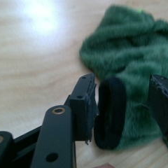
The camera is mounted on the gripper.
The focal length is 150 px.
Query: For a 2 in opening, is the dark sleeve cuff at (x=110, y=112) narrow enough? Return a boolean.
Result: true
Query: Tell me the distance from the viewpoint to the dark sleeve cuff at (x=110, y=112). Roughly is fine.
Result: 4 in
